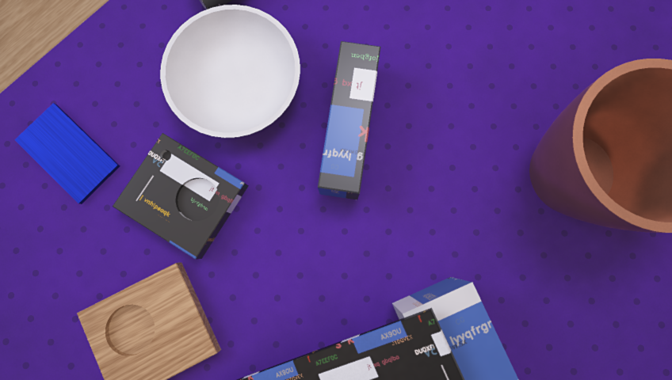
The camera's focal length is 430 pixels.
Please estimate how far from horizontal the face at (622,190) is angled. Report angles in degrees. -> approximately 75°
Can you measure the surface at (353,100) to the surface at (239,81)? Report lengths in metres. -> approximately 0.08 meters
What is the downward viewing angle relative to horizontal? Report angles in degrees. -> approximately 82°
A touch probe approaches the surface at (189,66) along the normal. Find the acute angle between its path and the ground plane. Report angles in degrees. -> approximately 49°
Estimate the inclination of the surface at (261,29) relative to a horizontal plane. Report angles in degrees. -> approximately 51°
